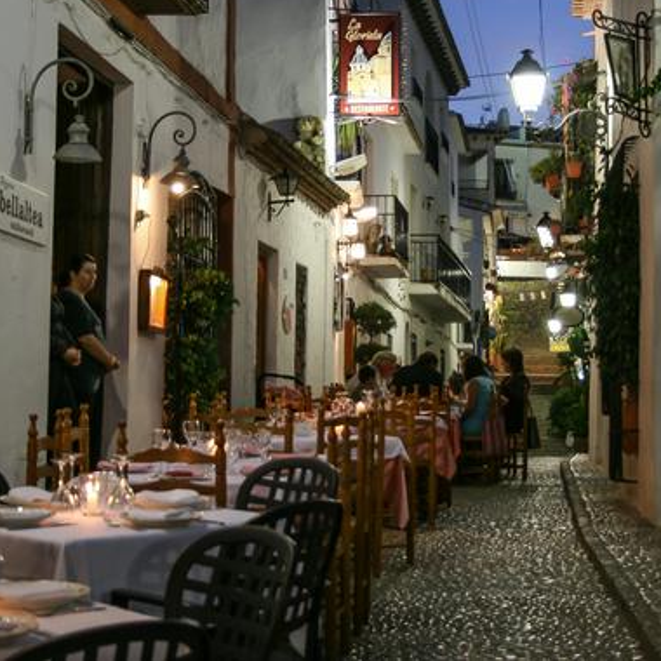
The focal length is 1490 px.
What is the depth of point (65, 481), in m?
6.242
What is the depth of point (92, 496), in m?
6.074
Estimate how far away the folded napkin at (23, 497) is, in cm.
624.2
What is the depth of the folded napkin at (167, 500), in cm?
610.2
